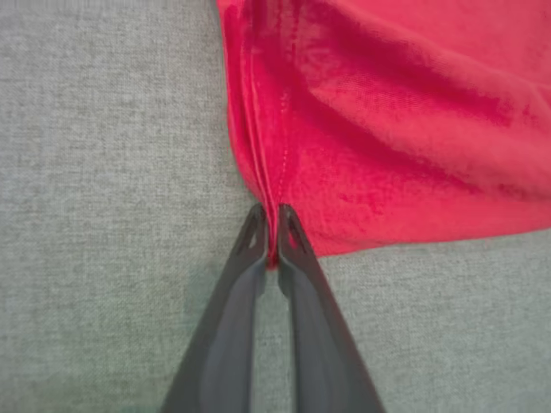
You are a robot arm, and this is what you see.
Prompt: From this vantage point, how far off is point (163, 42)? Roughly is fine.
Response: 11 centimetres

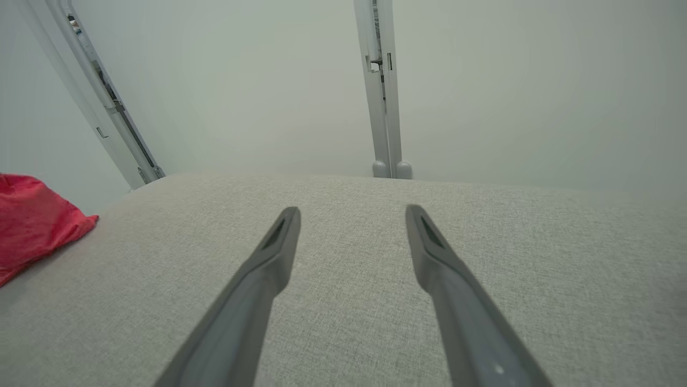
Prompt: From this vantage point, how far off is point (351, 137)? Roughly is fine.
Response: 73 centimetres

